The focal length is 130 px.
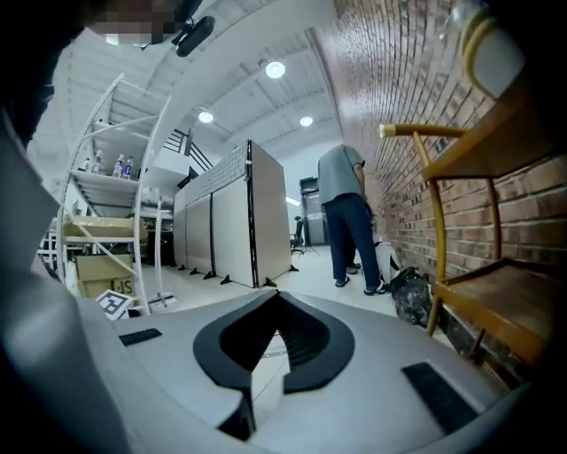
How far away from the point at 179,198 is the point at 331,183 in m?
3.090

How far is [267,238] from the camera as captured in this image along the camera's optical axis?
1552 mm

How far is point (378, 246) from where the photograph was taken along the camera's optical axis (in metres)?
1.143

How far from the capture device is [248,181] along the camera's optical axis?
1.423 m

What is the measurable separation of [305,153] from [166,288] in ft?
21.176

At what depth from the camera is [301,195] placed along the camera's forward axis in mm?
5662

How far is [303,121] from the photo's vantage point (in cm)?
449.6

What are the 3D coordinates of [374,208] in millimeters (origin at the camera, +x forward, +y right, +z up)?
(2122, 1712, 281)

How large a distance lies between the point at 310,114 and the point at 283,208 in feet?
17.587

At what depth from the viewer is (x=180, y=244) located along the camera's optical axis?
2.390 m

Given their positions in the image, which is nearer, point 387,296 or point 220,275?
point 387,296

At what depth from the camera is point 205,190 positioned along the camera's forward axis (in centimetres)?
195.2

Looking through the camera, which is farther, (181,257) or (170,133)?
(181,257)

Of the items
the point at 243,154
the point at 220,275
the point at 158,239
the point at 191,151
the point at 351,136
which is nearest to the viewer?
the point at 158,239

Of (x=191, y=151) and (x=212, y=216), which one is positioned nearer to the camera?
(x=212, y=216)

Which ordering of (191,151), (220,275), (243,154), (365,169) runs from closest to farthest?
(243,154), (220,275), (365,169), (191,151)

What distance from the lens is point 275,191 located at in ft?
6.119

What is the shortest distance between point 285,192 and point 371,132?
1498 millimetres

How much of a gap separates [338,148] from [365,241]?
0.921 meters

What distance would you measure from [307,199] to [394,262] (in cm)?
485.5

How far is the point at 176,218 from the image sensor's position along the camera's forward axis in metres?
2.580

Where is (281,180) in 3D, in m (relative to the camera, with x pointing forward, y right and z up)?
(2.040, 0.023, 0.689)

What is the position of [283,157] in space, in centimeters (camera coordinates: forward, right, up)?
(610.7, 20.0, 325.8)
